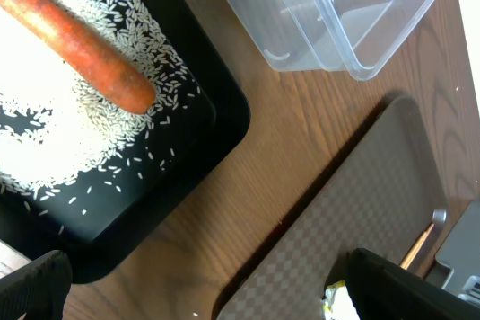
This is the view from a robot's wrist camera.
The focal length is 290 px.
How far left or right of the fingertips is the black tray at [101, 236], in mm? left 85 millimeters
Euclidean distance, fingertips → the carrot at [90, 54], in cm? roughly 15.5 centimeters
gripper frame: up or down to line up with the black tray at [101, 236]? down
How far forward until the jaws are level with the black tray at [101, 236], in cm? roughly 11.1 centimeters
